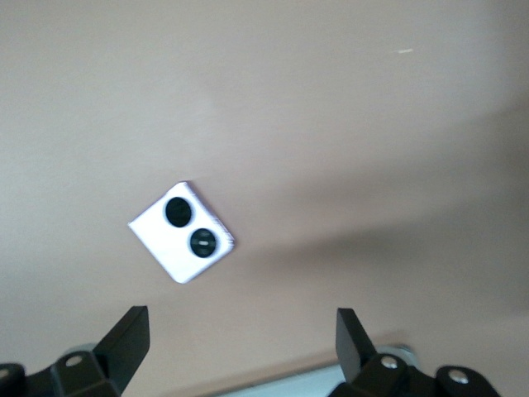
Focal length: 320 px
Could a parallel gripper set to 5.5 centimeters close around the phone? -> no
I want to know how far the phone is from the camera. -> 33.6 centimeters
